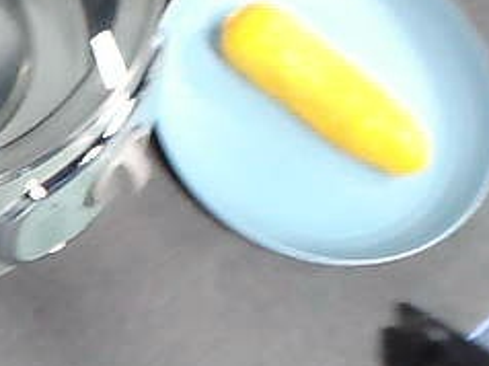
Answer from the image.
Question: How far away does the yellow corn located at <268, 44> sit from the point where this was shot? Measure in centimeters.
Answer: Approximately 50.9 cm.

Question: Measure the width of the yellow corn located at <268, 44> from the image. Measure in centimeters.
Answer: Approximately 4.0 cm.

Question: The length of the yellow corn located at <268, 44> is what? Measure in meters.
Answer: Approximately 0.134 m.

